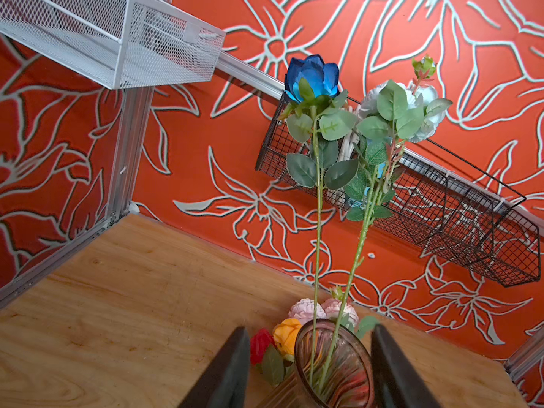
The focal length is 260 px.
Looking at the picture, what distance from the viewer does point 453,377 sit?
1.955ft

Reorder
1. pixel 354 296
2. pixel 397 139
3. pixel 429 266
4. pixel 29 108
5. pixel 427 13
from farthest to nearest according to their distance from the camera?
pixel 354 296
pixel 429 266
pixel 427 13
pixel 29 108
pixel 397 139

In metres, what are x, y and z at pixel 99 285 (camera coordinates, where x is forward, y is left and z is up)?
(0.496, 0.291, -0.130)

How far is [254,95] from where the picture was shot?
0.54m

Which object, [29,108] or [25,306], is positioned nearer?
[29,108]

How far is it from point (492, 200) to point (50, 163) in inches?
33.51

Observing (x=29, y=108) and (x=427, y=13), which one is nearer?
(x=29, y=108)

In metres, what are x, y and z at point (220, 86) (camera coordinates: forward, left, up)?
(0.543, 0.102, 0.231)

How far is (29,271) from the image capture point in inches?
20.87

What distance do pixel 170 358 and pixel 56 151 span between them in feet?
1.19

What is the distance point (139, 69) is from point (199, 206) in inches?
16.07

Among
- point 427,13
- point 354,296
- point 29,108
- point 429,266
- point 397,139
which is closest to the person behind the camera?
point 397,139

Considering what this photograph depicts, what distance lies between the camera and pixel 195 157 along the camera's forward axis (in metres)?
0.62

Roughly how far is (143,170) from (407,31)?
0.64 meters

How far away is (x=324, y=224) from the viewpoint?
637mm

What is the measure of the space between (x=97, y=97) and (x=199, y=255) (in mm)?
350

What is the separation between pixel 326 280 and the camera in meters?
0.70

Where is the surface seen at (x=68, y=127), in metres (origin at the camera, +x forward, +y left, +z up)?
(0.464, 0.326, 0.119)

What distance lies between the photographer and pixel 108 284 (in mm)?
503

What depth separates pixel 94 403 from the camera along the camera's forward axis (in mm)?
369

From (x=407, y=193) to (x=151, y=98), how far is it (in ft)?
1.99

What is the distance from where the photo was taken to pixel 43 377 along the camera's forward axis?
376mm
